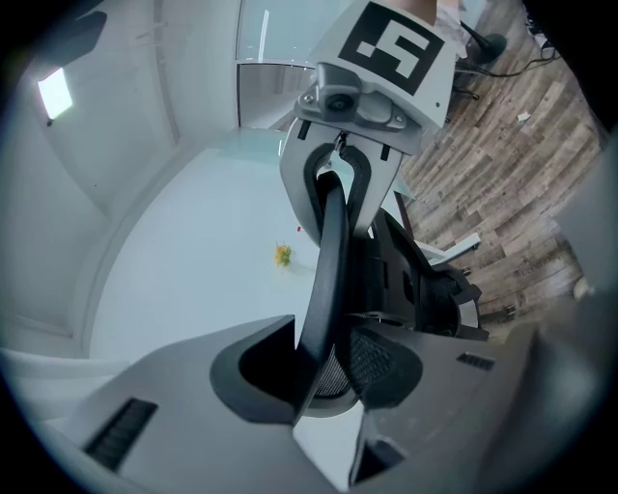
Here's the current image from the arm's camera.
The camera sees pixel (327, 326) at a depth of 0.076 m.
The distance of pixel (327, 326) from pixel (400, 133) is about 0.146 m.
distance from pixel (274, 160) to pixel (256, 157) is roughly 0.216 m
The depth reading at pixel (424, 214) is 1.267 m.
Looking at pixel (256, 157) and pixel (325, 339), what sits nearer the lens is pixel (325, 339).
